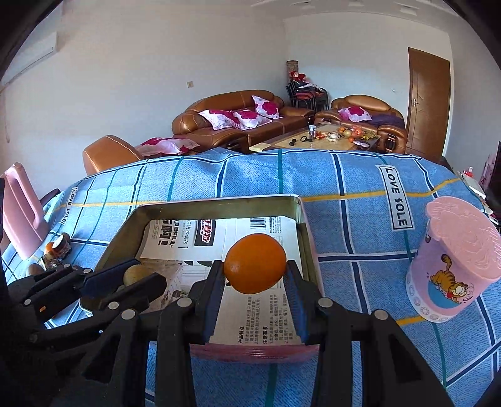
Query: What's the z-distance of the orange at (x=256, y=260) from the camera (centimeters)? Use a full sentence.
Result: Looking through the camera, the orange at (x=256, y=260) is about 10.5 cm away.
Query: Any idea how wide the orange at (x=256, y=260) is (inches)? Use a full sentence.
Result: The real width of the orange at (x=256, y=260) is roughly 1.5 in.
